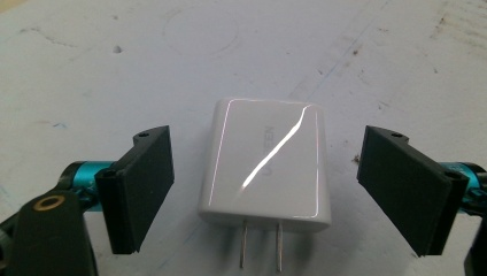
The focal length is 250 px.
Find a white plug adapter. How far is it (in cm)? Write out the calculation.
Location: (264, 190)
Opposite edges: (204, 181), (326, 188)
Size in the image = sqrt((326 - 204)^2 + (188 - 181)^2) = 122 px
Real size: about 4.4 cm
Depth = focal length * real size / size in the image = 250 * 4.4 / 122 = 9.0 cm
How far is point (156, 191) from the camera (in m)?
0.084
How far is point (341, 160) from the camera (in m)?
0.122
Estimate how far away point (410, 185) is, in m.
0.072
